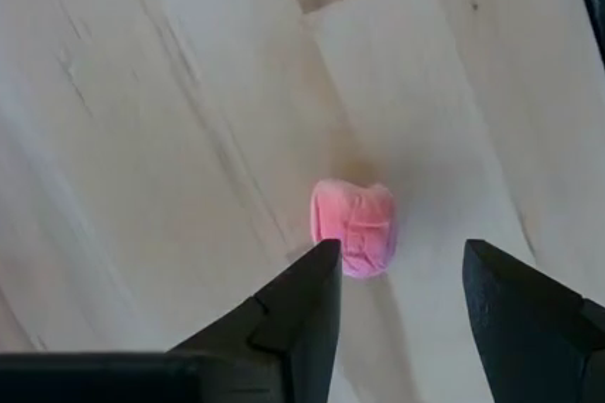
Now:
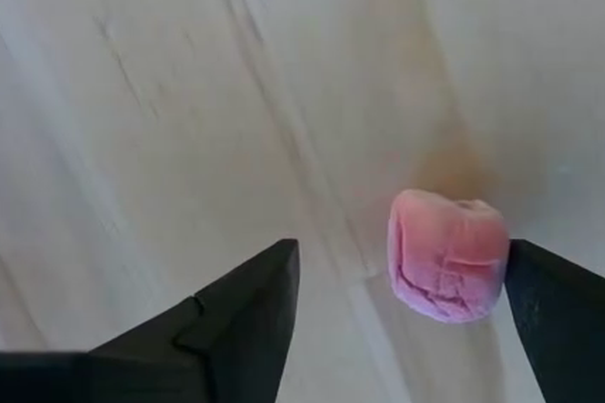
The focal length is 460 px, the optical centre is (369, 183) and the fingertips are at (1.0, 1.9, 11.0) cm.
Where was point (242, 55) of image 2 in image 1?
[178, 84]
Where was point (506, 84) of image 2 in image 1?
[384, 99]
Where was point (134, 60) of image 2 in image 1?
[92, 92]
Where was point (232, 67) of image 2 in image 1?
[170, 93]
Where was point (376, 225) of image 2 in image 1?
[294, 209]
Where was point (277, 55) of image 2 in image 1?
[206, 83]
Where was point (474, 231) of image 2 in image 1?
[369, 202]
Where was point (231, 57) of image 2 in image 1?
[169, 86]
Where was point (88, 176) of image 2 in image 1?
[57, 185]
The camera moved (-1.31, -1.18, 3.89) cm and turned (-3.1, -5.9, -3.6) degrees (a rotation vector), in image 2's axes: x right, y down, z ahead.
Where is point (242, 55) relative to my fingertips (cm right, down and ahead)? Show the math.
Same point in image 1: (178, 84)
Lens distortion: small
Corrected for the turn = (178, 84) rotated by (3.1, 5.9, 3.6) degrees = (236, 52)
Shift in x = 236 - 242 = -6 px, too small to triangulate
Depth by eye ≈ 11.5 cm
Right of the camera = (x - centre x) · depth / focal length = (242 - 369) · 11.5 / 460 = -3.2 cm
Down from the camera = (y - centre y) · depth / focal length = (55 - 183) · 11.5 / 460 = -3.2 cm
From the fingertips = (right, down, depth) - fingertips = (-3.2, -3.2, 11.5) - (1.0, 1.9, 11.0) = (-4.2, -5.1, 0.5) cm
Between the fingers? no
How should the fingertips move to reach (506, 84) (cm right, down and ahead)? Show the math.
Same point in image 1: (384, 99)
Lens distortion: small
Corrected for the turn = (384, 99) rotated by (3.1, 5.9, 3.6) degrees = (438, 75)
Shift in x = 438 - 506 = -68 px
Pixels from centre = 438 - 369 = 69 px
Depth = (focal length · move right - pixels from centre · move ahead) / shift = (460 · (-1.31) - 69 · 3.89) / (-68) = (-602.6 - 268.41) / (-68) = -871.01 / (-68) = 12.8 cm
Right of the camera = (x - centre x) · depth / focal length = (506 - 369) · 12.8 / 460 = 3.8 cm
Down from the camera = (y - centre y) · depth / focal length = (84 - 183) · 12.8 / 460 = -2.8 cm
From the fingertips = (right, down, depth) - fingertips = (3.8, -2.8, 12.8) - (1.0, 1.9, 11.0) = (2.8, -4.7, 1.8) cm
Between the fingers? no
